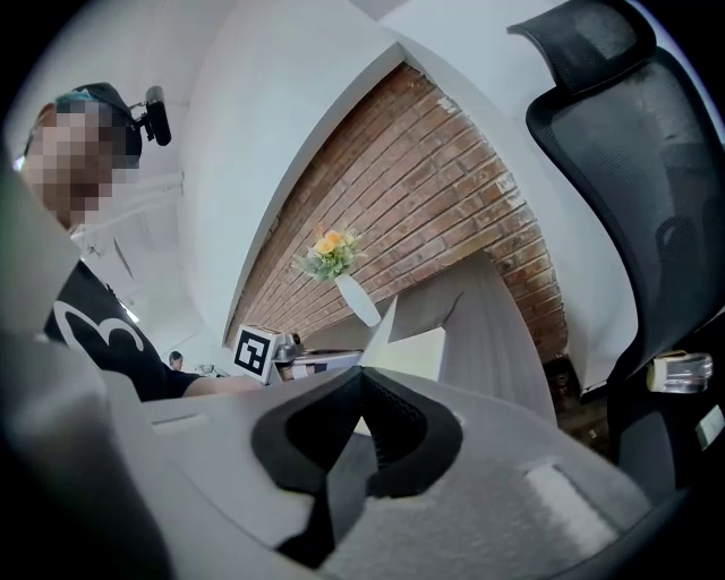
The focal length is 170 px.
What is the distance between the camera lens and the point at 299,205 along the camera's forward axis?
0.758 m

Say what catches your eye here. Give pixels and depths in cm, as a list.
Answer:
- cream page [409, 347]: 33.5 cm

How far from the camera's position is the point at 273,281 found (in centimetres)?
114.4

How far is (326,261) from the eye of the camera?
510 mm

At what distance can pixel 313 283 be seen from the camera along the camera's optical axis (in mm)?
954

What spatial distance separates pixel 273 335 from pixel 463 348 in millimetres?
282

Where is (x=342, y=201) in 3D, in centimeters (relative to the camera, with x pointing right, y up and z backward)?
(-8.7, 35.0, -65.6)

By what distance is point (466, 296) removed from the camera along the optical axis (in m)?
0.359

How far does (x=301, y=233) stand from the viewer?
831 mm

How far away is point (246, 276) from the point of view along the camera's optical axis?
1.220 m

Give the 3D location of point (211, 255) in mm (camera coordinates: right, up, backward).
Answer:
(-1413, 289, -1266)

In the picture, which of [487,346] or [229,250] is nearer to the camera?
[487,346]

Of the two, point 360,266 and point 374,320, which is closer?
point 374,320

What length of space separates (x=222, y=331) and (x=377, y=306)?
3.083 m

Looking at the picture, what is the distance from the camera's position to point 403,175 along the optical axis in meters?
0.515

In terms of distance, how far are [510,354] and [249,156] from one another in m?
1.078

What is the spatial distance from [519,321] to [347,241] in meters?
0.468

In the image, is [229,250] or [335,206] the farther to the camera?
[229,250]
